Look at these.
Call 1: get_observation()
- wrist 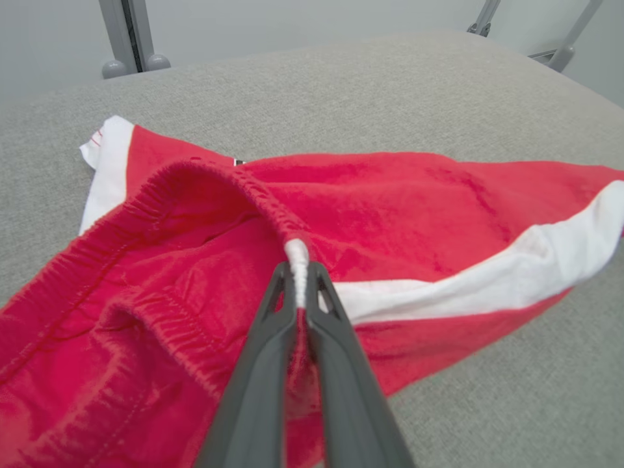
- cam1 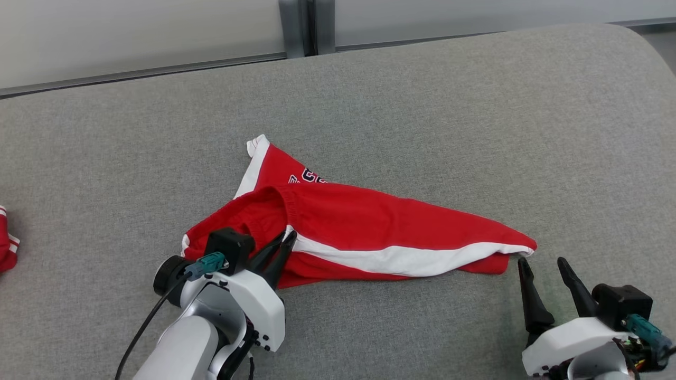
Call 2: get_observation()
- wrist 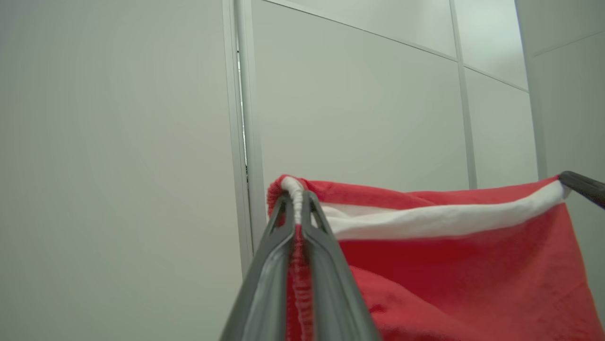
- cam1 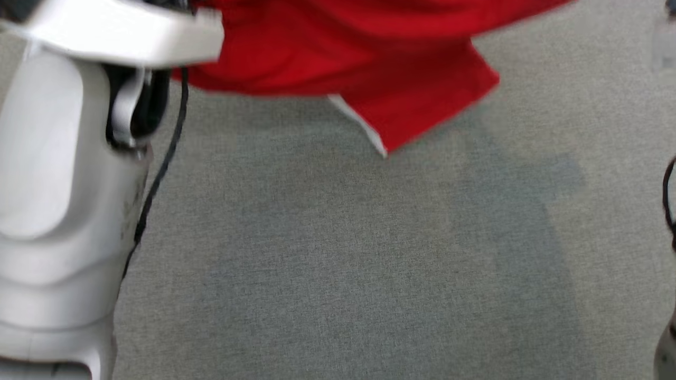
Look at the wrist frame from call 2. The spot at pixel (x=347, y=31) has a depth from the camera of 28.7 inches.
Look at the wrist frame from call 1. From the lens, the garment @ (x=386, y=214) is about 6.1 inches away.
